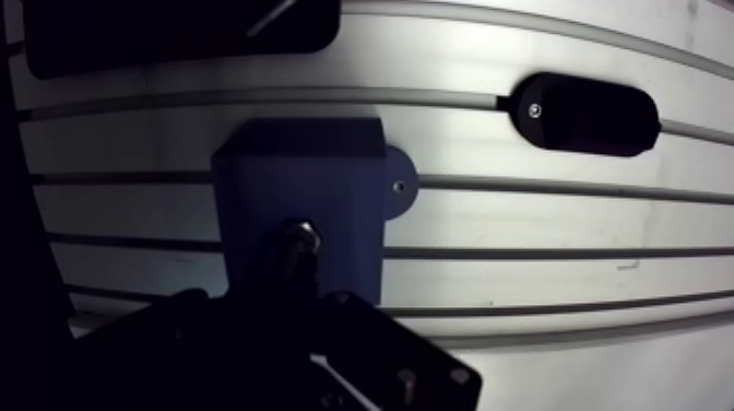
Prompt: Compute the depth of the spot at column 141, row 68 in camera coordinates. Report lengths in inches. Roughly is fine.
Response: around 8 in

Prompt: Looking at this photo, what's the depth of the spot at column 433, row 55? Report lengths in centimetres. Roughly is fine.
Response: around 21 cm

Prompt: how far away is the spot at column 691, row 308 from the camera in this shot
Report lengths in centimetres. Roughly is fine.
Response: around 30 cm

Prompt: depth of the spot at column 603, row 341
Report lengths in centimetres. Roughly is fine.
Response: around 30 cm

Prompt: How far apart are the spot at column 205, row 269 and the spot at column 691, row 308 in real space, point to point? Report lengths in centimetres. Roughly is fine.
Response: around 43 cm

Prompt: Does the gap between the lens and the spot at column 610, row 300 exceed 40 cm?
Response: no

